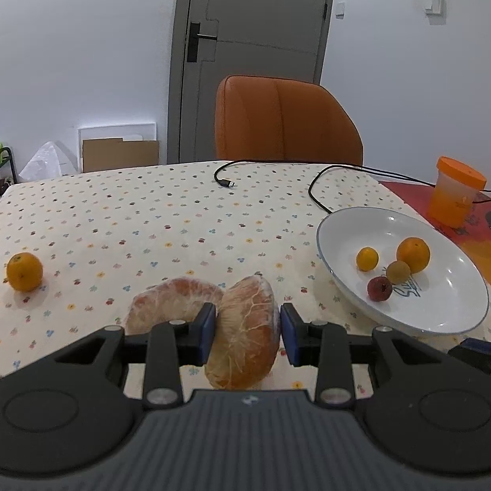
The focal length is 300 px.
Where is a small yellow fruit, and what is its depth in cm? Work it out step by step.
Pixel: (367, 259)
Endpoints: (367, 246), (367, 271)
Apparent size = 271 - 246 = 25 px
Real size ≈ 2.6 cm
Distance from the camera = focal length * real size / apparent size = 300 * 2.6 / 25 = 31.2 cm
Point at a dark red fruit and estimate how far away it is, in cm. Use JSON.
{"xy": [380, 289], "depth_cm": 25.5}
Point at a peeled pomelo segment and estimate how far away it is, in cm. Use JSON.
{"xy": [246, 332], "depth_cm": 12.1}
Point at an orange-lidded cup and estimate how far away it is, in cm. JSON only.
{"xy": [455, 191], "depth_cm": 41.6}
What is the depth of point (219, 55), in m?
1.39
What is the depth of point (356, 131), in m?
0.77
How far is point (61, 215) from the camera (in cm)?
33.7
